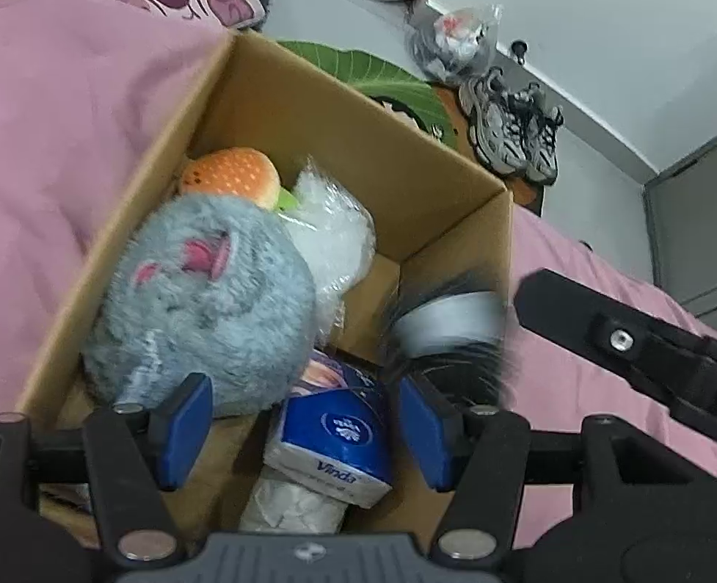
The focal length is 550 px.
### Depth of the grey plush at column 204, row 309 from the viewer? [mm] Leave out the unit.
180

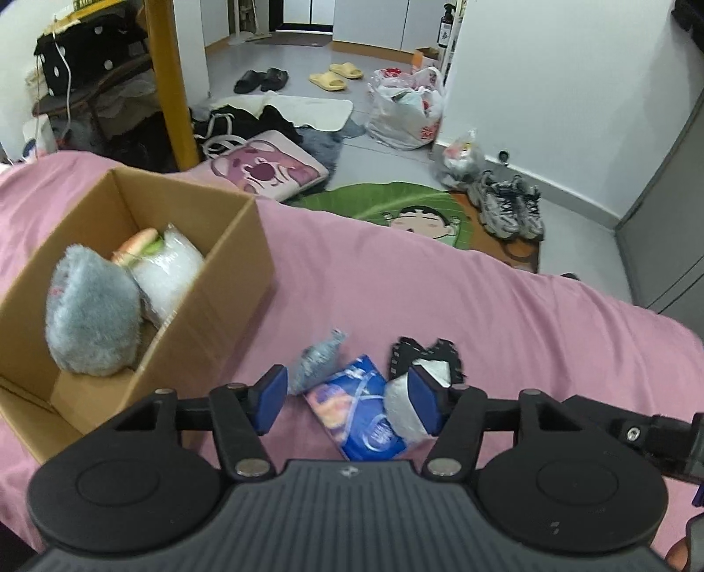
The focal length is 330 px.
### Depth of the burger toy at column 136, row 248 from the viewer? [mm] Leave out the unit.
221

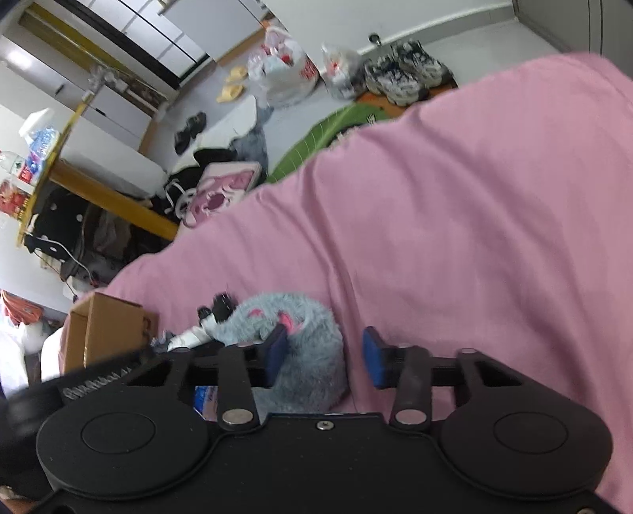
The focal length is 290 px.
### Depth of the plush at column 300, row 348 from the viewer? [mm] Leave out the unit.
137

